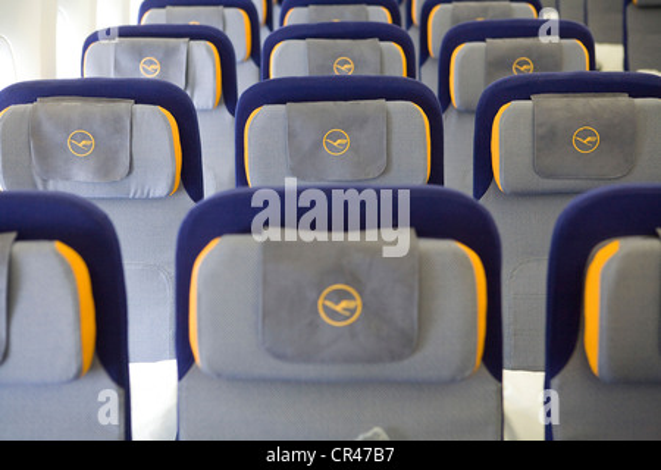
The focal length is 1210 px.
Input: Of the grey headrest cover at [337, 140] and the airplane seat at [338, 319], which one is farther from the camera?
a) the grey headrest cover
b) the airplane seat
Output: a
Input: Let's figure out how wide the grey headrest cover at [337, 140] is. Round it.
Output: 0.2 m
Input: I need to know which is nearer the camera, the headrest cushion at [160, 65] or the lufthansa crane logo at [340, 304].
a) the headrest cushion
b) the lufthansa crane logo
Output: b
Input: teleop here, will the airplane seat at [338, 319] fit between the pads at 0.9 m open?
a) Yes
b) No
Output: a
